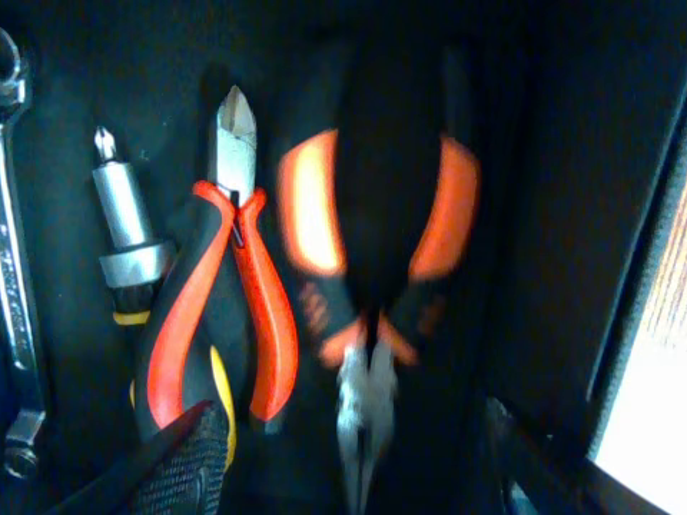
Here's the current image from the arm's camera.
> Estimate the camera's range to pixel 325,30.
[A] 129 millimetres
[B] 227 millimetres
[A] 129 millimetres
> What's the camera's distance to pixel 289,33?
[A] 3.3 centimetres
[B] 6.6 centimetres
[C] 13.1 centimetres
[C] 13.1 centimetres
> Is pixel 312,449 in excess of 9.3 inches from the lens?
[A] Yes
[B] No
[B] No
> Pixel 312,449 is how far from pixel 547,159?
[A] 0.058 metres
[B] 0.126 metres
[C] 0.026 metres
[B] 0.126 metres
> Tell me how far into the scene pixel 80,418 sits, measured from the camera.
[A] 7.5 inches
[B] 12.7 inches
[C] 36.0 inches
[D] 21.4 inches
[A] 7.5 inches
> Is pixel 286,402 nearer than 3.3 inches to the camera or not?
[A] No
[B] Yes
[A] No
